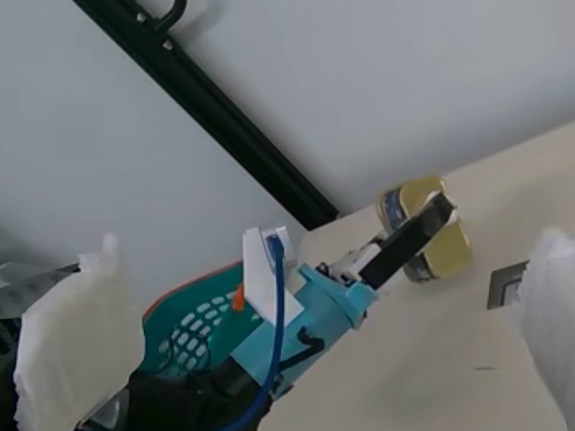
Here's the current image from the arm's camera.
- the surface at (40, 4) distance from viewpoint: 937 mm
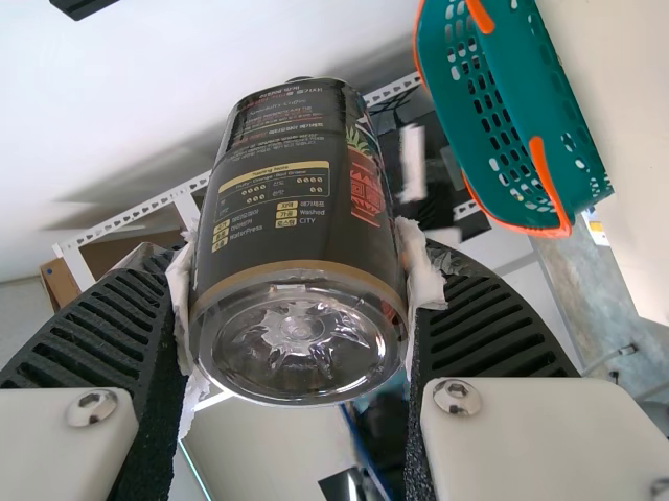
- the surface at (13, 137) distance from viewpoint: 702 mm
